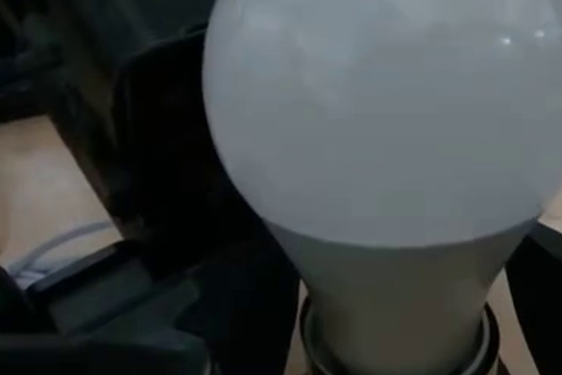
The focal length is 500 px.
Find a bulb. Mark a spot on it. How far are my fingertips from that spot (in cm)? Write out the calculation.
Where the fingertips would meet: at (404, 238), depth ≈ 10.9 cm
Bulb: at (401, 60), depth ≈ 5.8 cm
Forward = object depth − fingertip depth = 5.8 − 10.9 = -5.1 cm
Right of the fingertips ≈ -0.5 cm
Down from the fingertips ≈ -2.9 cm
Distance = √(forward² + right² + down²) = √((-5.1)² + (-0.5)² + (-2.9)²) = 5.9 cm
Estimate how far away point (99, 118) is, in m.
0.105
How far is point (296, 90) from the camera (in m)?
0.060
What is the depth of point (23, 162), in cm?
36.8
